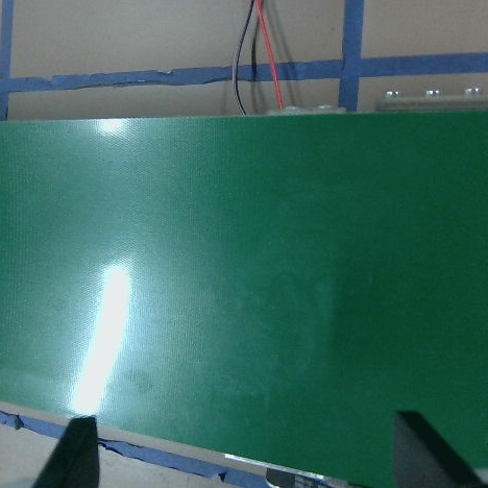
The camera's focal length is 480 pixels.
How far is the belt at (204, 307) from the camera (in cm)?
21.4
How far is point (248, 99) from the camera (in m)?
0.28
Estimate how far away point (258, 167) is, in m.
0.21
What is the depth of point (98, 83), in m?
0.31
